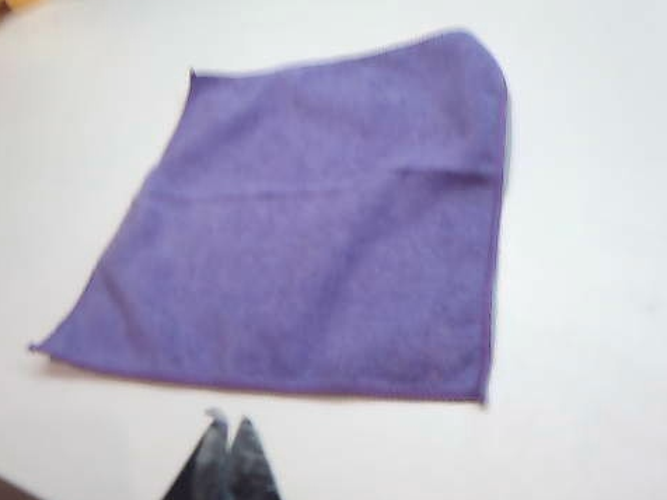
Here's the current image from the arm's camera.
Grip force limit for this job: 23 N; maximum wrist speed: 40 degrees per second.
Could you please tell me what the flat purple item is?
It is a cloth.
Is the cloth @ x=315, y=230 on the gripper's right or left side?
Right.
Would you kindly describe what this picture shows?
A slightly blurry view of a purple cloth spread out on a white surface, with the dark, pointed tips of a gripper at the bottom edge.
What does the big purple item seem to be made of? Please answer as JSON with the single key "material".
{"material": "fabric"}
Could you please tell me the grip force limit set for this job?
23 N
